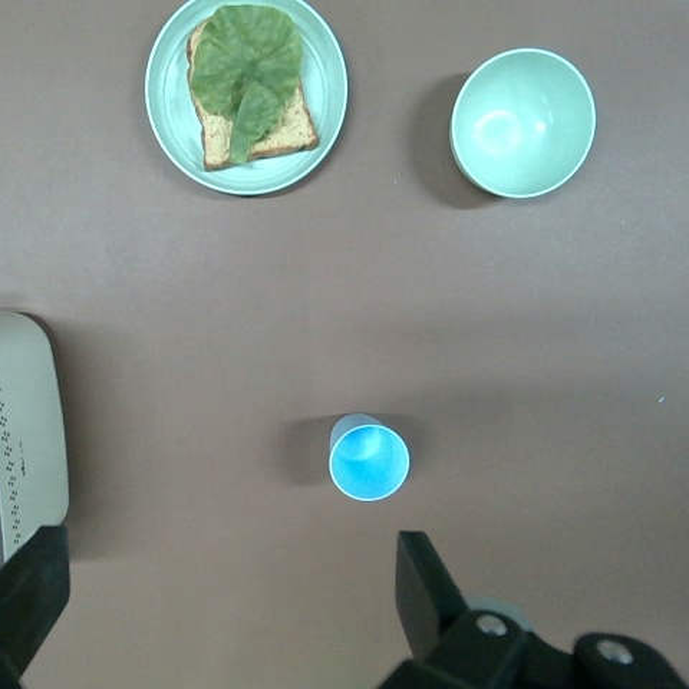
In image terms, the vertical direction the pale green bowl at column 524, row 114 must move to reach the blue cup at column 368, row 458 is down.
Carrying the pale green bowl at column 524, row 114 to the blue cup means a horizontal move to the left in the frame.
